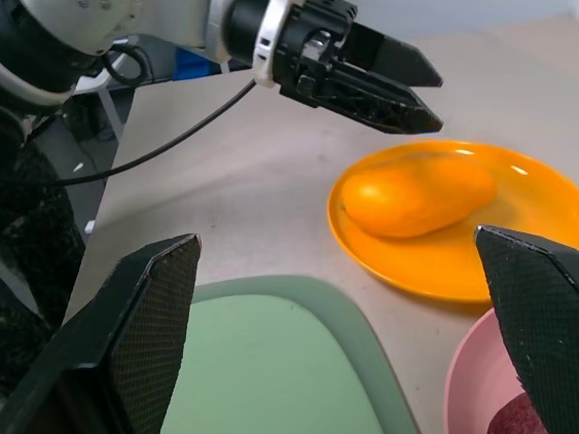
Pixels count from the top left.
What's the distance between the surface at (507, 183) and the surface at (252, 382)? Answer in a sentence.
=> They're about 271 mm apart.
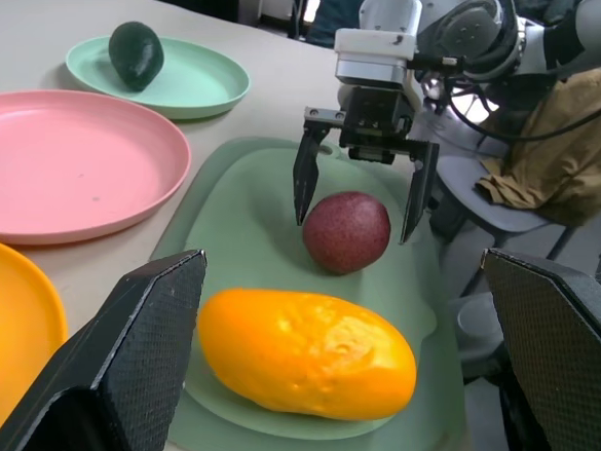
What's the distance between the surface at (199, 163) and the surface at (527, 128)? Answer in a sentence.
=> They're about 1038 mm apart.
